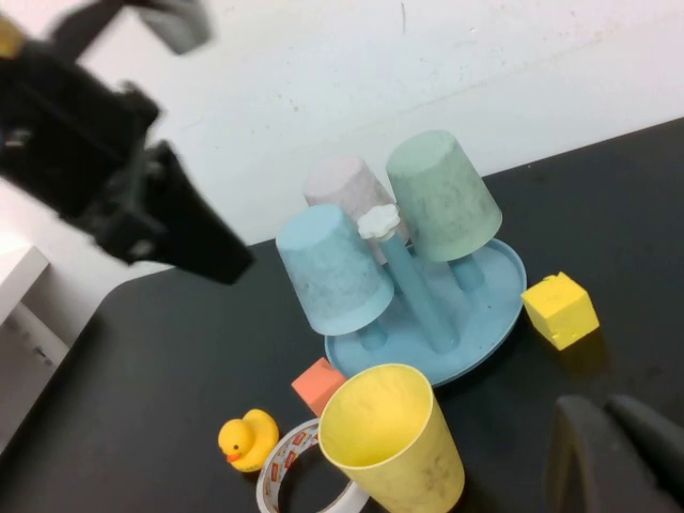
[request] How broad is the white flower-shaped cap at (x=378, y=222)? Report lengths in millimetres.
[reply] Approximately 29 mm.
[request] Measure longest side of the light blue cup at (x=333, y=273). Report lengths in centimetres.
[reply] Approximately 9.8 cm.
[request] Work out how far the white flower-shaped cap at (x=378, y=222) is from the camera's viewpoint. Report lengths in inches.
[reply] Approximately 17.2 in.
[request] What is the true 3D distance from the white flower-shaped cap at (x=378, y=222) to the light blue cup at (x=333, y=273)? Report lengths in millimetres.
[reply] Approximately 52 mm.
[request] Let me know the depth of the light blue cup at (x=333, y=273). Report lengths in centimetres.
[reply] Approximately 46.1 cm.
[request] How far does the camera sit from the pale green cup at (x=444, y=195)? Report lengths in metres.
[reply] Approximately 0.469 m.
